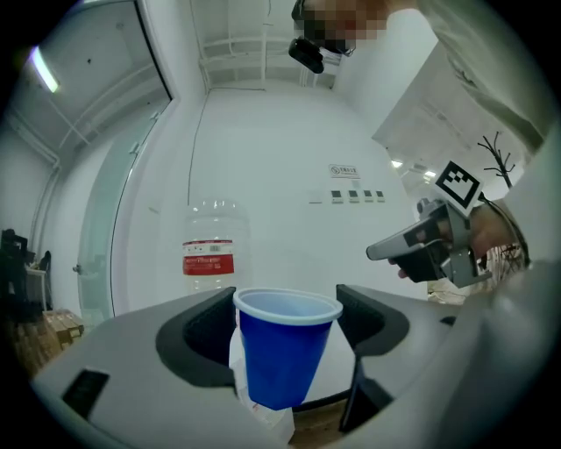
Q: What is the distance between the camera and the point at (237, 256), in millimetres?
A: 394 mm
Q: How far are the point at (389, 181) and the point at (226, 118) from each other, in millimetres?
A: 1553 mm
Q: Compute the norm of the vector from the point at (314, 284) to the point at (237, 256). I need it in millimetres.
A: 482 mm
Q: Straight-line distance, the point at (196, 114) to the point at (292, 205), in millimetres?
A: 1341 mm
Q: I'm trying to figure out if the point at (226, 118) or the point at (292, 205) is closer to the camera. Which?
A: the point at (292, 205)
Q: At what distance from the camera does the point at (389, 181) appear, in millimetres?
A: 947 mm
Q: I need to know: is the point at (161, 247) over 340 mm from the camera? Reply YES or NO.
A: YES
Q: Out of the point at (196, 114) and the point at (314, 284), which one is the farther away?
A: the point at (196, 114)
